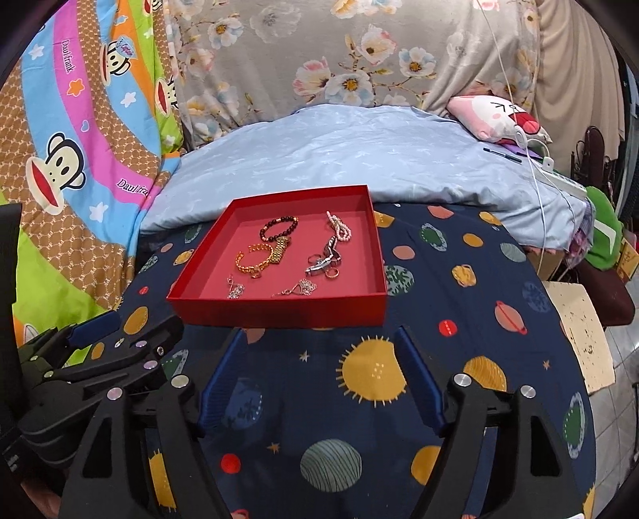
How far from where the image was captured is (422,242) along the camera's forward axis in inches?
13.22

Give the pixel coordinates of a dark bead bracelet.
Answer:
(280, 228)

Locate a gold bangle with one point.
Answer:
[256, 262]

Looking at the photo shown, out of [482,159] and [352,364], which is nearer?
[352,364]

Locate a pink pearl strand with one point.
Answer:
(340, 228)

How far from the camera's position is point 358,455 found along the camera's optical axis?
0.510 feet

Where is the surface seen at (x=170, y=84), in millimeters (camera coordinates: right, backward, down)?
(-649, -695, -797)

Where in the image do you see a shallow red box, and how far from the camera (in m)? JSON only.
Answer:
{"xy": [280, 313], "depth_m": 0.241}

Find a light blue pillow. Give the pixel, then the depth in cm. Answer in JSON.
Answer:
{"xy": [360, 148], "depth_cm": 60.9}

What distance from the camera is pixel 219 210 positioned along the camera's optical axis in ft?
1.456

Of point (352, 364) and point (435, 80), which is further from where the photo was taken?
point (435, 80)

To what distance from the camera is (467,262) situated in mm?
297

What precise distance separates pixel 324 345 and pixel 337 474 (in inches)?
5.01

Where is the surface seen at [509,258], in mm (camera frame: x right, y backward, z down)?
(279, -289, -16)

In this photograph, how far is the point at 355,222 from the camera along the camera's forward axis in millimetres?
394

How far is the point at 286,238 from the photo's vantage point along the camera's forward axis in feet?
1.204

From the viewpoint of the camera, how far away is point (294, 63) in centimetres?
80.4

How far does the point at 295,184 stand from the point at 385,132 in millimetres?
504

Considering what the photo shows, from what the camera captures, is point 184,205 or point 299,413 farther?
point 184,205

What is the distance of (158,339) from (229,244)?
0.989 ft

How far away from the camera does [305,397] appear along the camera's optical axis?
0.201m

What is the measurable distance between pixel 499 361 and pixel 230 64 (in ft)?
4.313

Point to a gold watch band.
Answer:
(280, 250)
